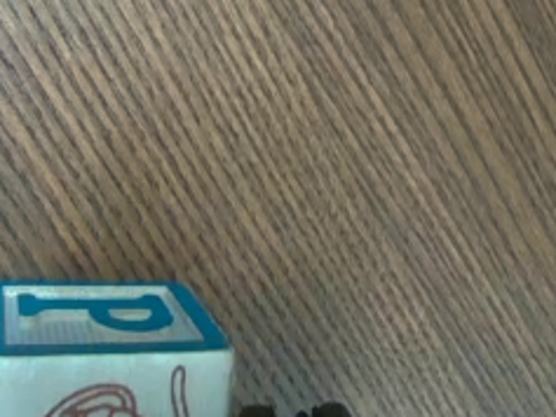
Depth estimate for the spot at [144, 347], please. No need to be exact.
0.09 m
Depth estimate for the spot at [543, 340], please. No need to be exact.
0.14 m
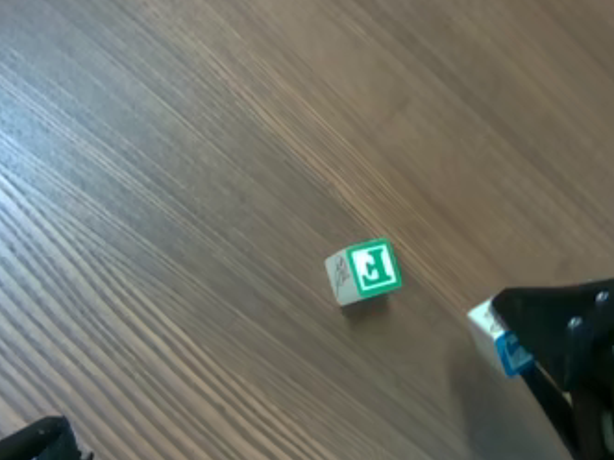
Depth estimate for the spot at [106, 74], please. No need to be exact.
0.35 m
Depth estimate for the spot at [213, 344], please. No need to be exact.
0.33 m
